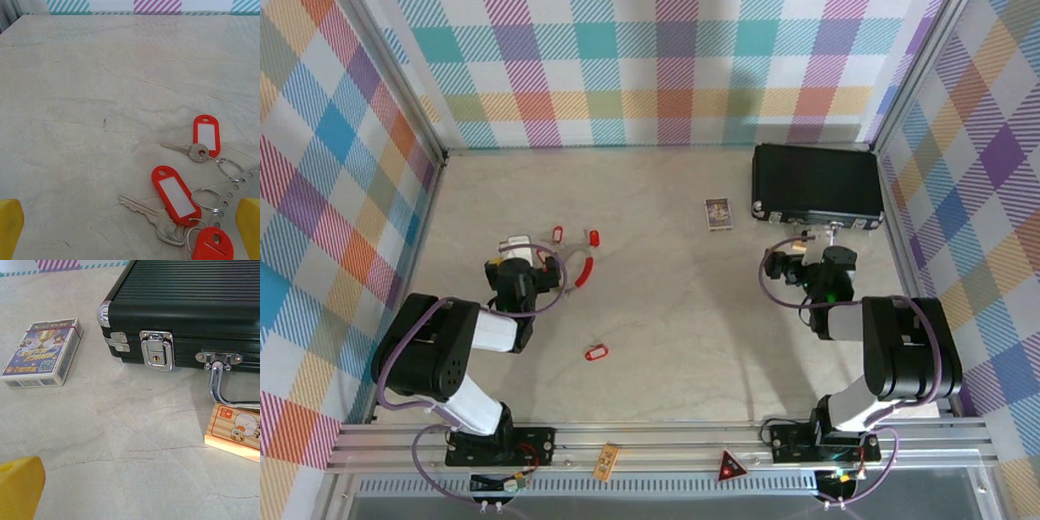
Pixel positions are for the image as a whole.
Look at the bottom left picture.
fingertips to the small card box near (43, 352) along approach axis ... 6 in
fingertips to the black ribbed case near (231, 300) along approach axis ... 4 in
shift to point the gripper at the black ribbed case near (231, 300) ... right 2 in and up 2 in
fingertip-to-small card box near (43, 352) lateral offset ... left 4 in
